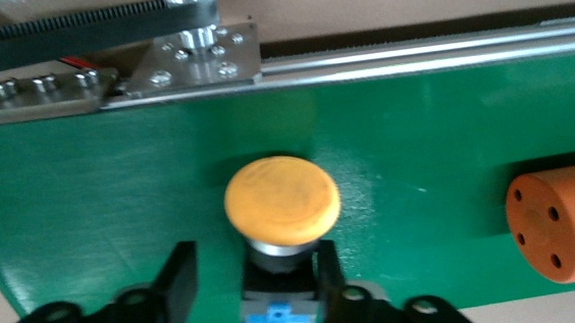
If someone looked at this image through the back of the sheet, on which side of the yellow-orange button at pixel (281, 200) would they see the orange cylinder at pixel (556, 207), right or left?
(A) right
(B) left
(B)
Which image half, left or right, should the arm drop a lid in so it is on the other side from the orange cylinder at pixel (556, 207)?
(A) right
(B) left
(B)
